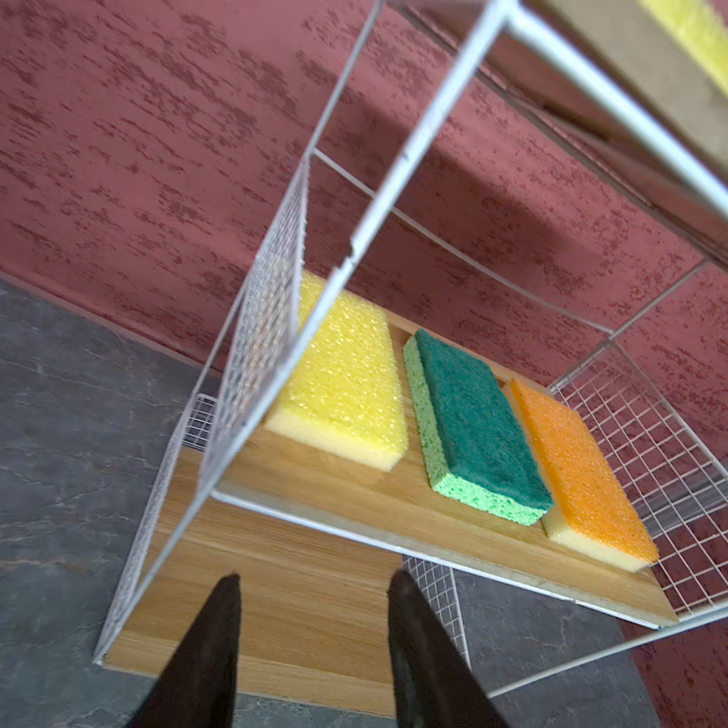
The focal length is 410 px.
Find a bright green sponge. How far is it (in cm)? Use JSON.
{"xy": [478, 456], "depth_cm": 22.4}
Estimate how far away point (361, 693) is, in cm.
36.6
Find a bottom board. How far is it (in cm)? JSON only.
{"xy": [313, 645], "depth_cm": 37.2}
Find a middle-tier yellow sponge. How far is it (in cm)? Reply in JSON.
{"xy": [337, 407], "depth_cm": 19.7}
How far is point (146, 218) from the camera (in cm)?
45.2
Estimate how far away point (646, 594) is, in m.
0.249
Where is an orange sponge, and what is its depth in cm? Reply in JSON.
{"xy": [592, 522], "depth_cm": 23.6}
